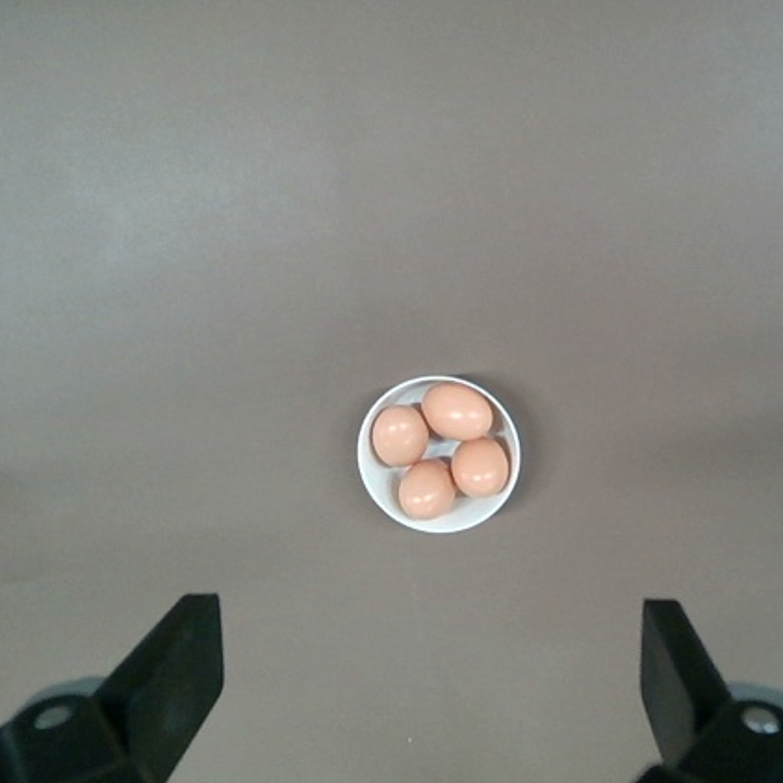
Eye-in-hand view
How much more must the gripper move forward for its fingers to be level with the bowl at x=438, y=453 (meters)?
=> About 0.386 meters.
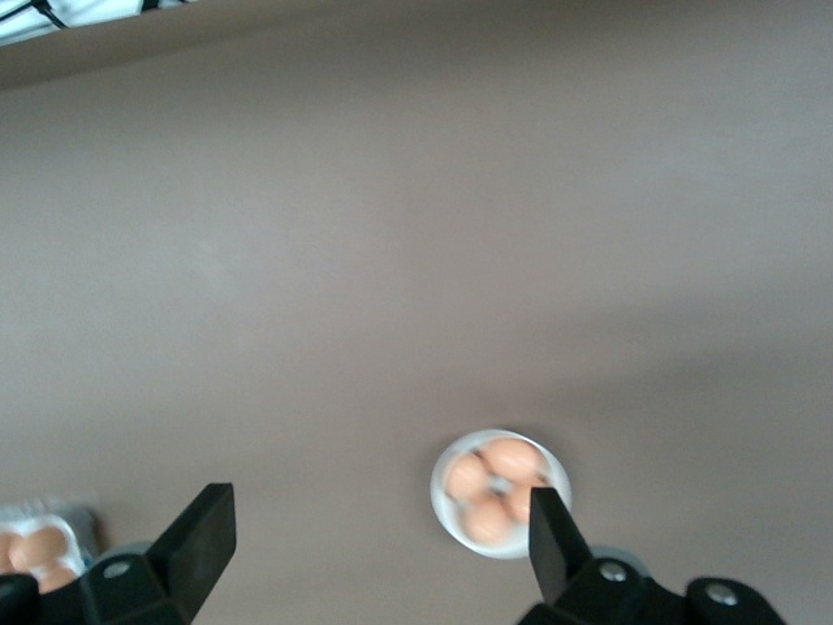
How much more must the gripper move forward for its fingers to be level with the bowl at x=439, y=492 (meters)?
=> About 0.301 meters.
